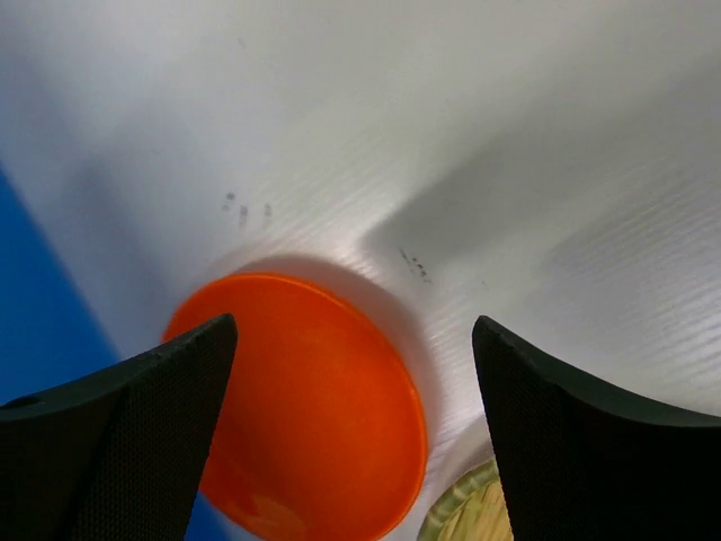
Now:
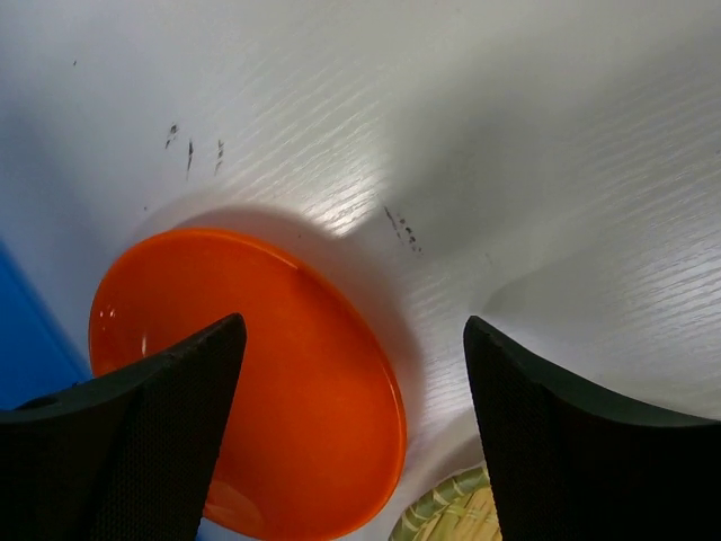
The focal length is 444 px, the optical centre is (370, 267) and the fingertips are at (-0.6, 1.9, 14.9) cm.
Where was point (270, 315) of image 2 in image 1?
[307, 340]
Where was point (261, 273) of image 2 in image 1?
[301, 305]
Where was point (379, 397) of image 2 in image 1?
[402, 409]
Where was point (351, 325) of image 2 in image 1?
[377, 345]
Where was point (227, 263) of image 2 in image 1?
[272, 299]
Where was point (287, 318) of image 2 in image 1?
[322, 342]
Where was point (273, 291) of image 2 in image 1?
[310, 319]
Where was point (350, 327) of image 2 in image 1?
[377, 347]
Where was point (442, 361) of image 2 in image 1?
[456, 375]
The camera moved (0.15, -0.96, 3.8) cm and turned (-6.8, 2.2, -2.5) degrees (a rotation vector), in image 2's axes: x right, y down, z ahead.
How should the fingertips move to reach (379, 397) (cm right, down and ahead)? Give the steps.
Same point in image 1: (402, 409)
Lens distortion: small
With the camera's turn undone = (402, 409) rotated by (6.8, -2.2, 2.5) degrees = (379, 353)
Disparity in y = 353 - 397 = -44 px
Pixels from centre = 353 - 267 = 86 px
Depth = (focal length * move down - pixels from centre * move ahead) / disparity = (444 * (-0.96) - 86 * 3.8) / (-44) = (-426.24 - 326.8) / (-44) = -753.04 / (-44) = 17.1 cm
Right of the camera = (x - centre x) * depth / focal length = (379 - 370) * 17.1 / 444 = 0.3 cm
Down from the camera = (y - centre y) * depth / focal length = (397 - 267) * 17.1 / 444 = 5.0 cm
Offset = (right, down, depth) - fingertips = (0.3, 5.0, 17.1) - (-0.6, 1.9, 14.9) = (0.9, 3.1, 2.2) cm
Between the fingers? no
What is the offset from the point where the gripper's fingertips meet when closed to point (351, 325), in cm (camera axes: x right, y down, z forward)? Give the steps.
Same point in image 1: (377, 345)
Lens distortion: small
With the camera's turn undone = (377, 345) rotated by (6.8, -2.2, 2.5) degrees = (358, 291)
Disparity in y = 291 - 325 = -34 px
Pixels from centre = 291 - 267 = 24 px
Depth = (focal length * move down - pixels from centre * move ahead) / disparity = (444 * (-0.96) - 24 * 3.8) / (-34) = (-426.24 - 91.2) / (-34) = -517.44 / (-34) = 15.2 cm
Right of the camera = (x - centre x) * depth / focal length = (351 - 370) * 15.2 / 444 = -0.7 cm
Down from the camera = (y - centre y) * depth / focal length = (325 - 267) * 15.2 / 444 = 2.0 cm
Offset = (right, down, depth) - fingertips = (-0.7, 2.0, 15.2) - (-0.6, 1.9, 14.9) = (-0.1, 0.1, 0.3) cm
Between the fingers? yes
